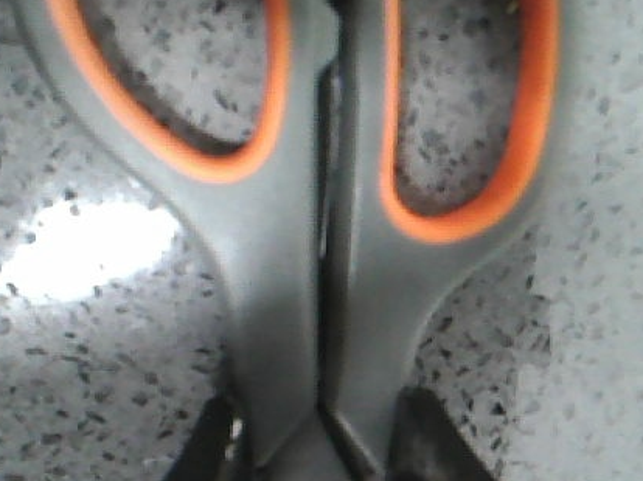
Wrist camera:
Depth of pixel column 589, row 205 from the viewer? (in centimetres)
12.6cm from the camera.

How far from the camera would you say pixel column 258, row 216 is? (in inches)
I'd estimate 4.2in.

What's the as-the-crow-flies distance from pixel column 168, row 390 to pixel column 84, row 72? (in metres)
I'd say 0.052m.

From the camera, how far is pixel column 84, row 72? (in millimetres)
Looks like 103mm.

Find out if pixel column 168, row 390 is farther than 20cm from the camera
No

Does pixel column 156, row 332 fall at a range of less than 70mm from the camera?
No

